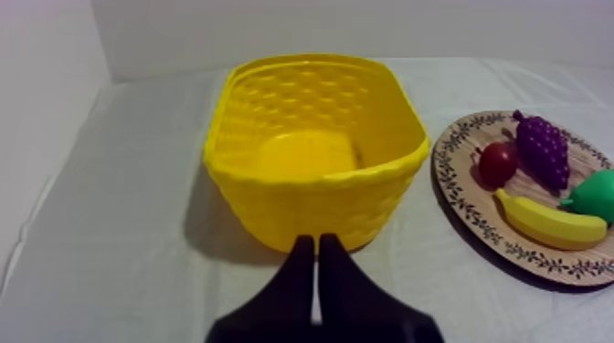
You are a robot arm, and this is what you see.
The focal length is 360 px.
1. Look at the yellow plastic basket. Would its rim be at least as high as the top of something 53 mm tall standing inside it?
yes
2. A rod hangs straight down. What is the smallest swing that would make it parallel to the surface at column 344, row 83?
6 deg
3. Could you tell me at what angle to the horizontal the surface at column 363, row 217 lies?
83 deg
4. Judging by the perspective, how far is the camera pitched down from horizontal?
42 deg
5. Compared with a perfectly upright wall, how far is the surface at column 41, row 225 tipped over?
90 deg
